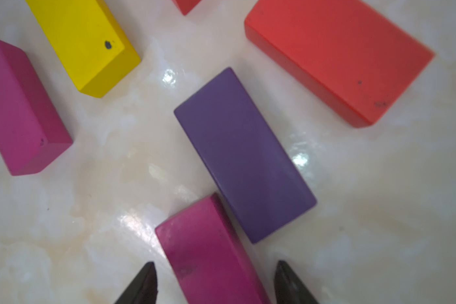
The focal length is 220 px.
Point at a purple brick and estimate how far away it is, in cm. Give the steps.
Position in the image: (262, 186)
Edges: (199, 90), (285, 223)
Span in pixels = sqrt((285 - 199)^2 + (223 - 90)^2) = 158 px
Actual span: about 5.9 cm
Distance = focal length * actual span / span in pixels = 220 * 5.9 / 158 = 8.2 cm
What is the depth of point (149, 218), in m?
0.11
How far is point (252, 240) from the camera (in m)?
0.09
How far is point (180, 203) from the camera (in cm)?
10.6
